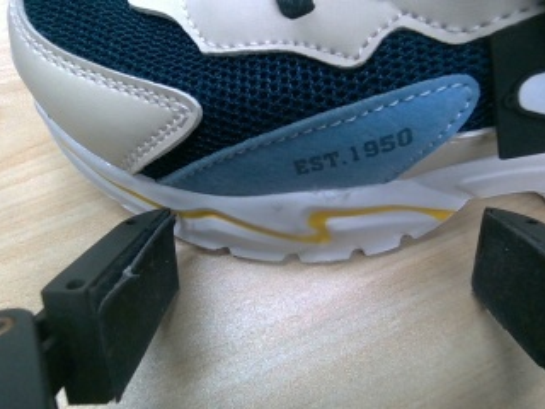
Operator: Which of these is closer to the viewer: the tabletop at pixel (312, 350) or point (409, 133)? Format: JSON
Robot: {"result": "point (409, 133)"}
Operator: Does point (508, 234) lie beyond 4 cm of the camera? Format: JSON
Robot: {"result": true}
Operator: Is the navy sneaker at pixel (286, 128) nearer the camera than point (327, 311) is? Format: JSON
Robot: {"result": true}
